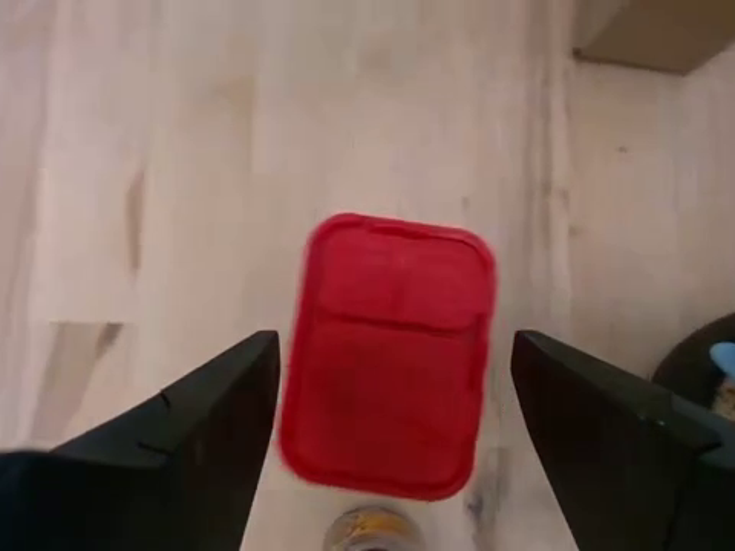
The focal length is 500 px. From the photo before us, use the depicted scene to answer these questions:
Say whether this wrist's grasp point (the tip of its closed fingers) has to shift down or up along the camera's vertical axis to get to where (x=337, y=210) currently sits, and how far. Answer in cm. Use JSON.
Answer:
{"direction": "up", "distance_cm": 4.5}

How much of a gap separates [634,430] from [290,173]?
0.526 feet

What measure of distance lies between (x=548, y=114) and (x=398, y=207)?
7.4cm

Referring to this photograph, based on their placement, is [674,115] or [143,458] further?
[674,115]

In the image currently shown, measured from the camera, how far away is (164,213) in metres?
0.196

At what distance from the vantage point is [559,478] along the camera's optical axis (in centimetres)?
8.9

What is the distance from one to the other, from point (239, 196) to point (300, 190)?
2.5cm

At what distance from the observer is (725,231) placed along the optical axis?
20.5 centimetres

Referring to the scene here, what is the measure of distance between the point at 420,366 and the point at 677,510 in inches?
2.23

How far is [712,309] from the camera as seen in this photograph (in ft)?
0.662

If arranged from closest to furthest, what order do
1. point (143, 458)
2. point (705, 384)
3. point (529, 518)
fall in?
point (143, 458) → point (705, 384) → point (529, 518)

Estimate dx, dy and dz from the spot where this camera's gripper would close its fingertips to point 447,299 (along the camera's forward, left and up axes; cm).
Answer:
(0.4, -1.1, 1.3)

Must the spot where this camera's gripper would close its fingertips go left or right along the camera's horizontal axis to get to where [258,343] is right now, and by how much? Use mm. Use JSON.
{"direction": "left", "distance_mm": 28}

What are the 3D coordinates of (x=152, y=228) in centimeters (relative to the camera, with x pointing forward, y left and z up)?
(19.5, 8.6, 1.9)

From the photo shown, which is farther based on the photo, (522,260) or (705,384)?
(522,260)

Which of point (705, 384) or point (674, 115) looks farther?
point (674, 115)

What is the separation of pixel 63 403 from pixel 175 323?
5.3 cm

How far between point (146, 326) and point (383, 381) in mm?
122

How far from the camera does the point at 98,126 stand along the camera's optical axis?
19.8cm

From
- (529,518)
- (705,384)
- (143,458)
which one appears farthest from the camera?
(529,518)

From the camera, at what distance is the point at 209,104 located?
0.201 meters

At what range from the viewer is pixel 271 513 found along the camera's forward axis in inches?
7.37

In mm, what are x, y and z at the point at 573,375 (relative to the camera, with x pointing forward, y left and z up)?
(84, -34, -17)

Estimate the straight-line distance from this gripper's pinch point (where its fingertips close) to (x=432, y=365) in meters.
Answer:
0.008

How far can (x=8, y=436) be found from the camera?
18.6cm

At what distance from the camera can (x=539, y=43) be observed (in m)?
0.209

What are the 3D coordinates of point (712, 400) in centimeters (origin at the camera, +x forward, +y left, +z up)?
(14.2, -9.8, -3.5)
